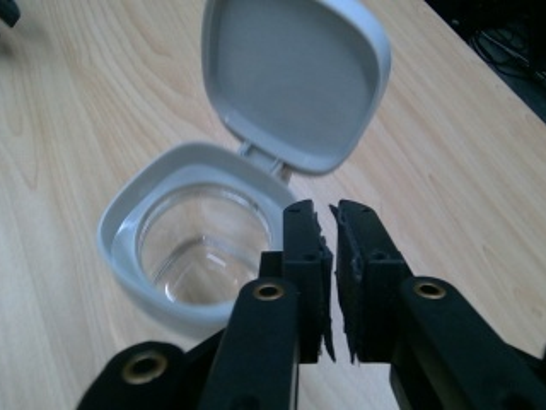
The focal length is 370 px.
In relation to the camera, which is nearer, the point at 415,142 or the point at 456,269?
the point at 456,269

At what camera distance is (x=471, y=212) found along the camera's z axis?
31.4 cm

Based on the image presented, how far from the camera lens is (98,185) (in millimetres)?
271

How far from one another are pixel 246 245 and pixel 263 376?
8.14 inches

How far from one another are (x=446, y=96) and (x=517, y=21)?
1.927 metres

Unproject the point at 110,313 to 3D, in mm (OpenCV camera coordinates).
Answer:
(-99, 66, 231)

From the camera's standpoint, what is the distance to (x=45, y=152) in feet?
0.908

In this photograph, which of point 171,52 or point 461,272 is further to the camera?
point 171,52

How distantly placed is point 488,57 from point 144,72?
6.039 ft

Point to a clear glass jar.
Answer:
(190,257)

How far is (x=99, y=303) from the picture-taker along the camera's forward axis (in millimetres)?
233

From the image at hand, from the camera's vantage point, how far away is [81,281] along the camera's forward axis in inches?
9.36

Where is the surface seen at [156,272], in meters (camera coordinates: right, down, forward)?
(-0.075, 0.044, 0.244)

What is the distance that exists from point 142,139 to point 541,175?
0.373m

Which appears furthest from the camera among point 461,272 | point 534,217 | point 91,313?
point 534,217

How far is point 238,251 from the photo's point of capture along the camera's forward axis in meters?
0.261

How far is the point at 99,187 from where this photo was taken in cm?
27.0

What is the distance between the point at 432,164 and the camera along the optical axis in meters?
0.334
